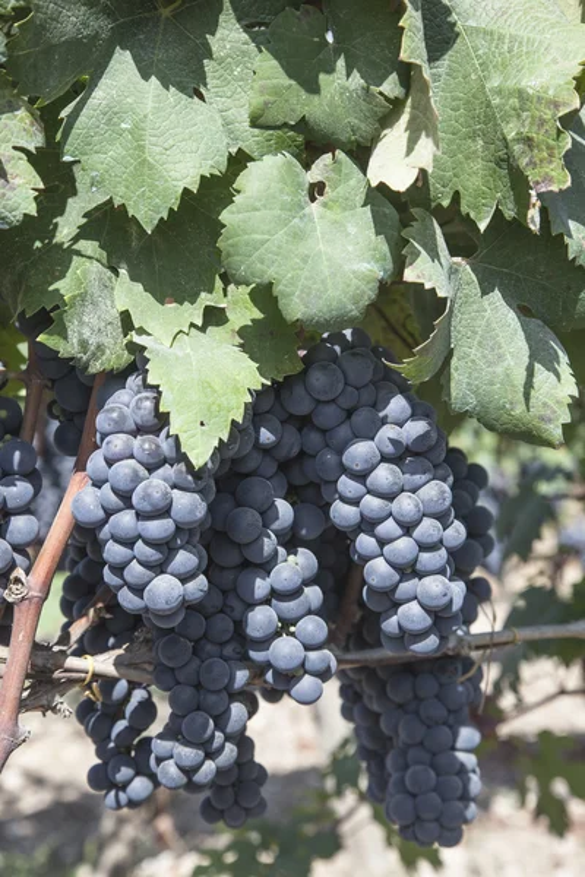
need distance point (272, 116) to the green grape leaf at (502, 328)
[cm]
12.5 cm
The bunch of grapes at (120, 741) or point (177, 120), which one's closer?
Point (177, 120) is nearer the lens.
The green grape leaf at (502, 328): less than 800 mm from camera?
yes
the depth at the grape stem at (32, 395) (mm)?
The depth is 592 mm.
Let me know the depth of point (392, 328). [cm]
68.0 cm or so.
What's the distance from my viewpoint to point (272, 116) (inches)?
Its depth is about 21.4 in.
